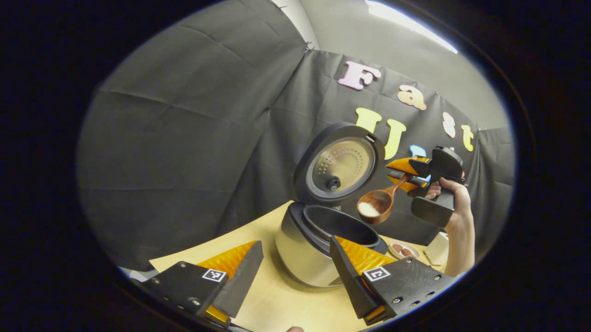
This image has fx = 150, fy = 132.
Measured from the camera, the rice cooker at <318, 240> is 24.0 centimeters away.
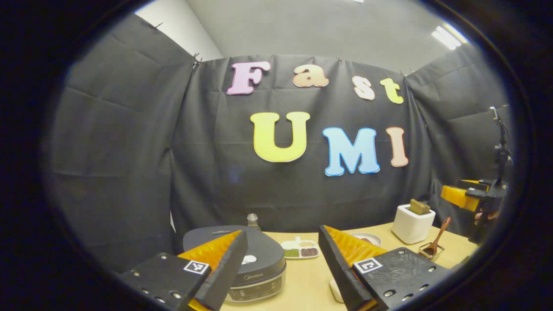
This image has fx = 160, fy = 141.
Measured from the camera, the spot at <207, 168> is 86.7 centimeters away.
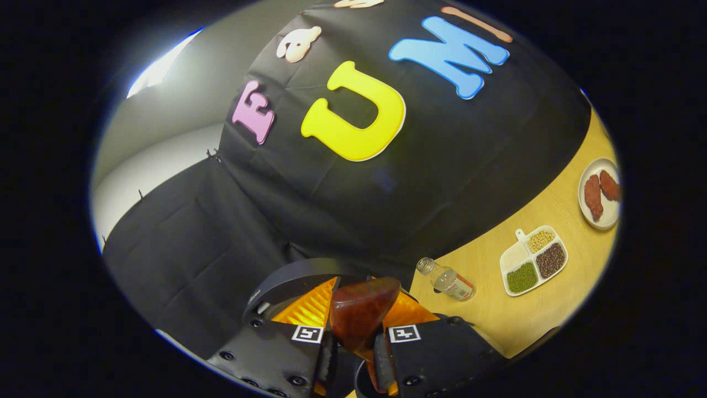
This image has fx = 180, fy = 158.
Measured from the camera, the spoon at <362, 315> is 6.0 centimeters away.
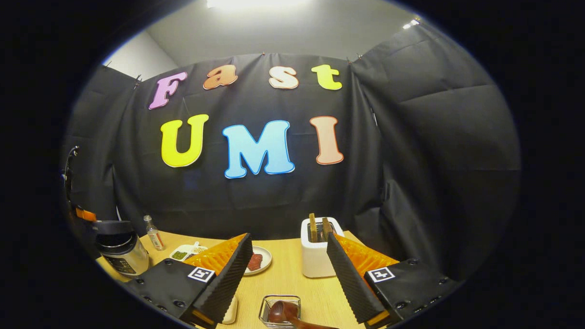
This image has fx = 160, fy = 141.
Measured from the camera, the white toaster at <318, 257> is 32.8 centimeters away.
